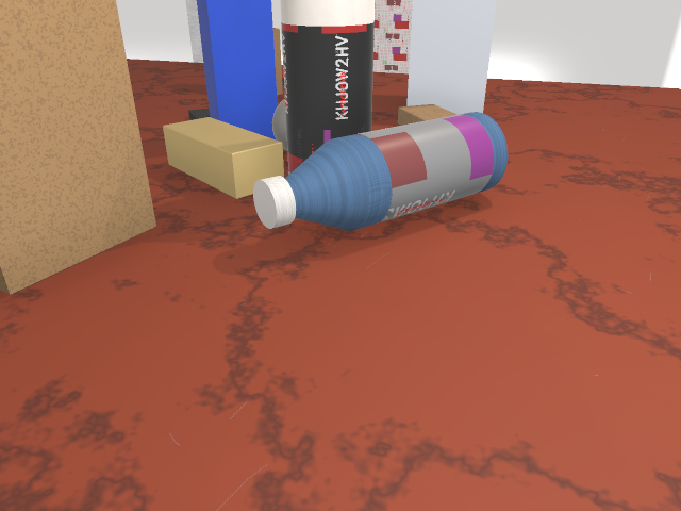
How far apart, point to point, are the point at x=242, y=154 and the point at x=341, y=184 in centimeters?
About 11.1 cm.
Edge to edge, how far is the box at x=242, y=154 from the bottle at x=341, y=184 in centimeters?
About 6.2 cm.
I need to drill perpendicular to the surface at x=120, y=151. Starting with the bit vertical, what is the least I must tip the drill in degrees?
About 90°.
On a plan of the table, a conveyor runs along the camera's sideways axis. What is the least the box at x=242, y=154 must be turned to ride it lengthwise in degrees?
About 48°.
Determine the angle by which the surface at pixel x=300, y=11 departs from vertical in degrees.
About 0°.
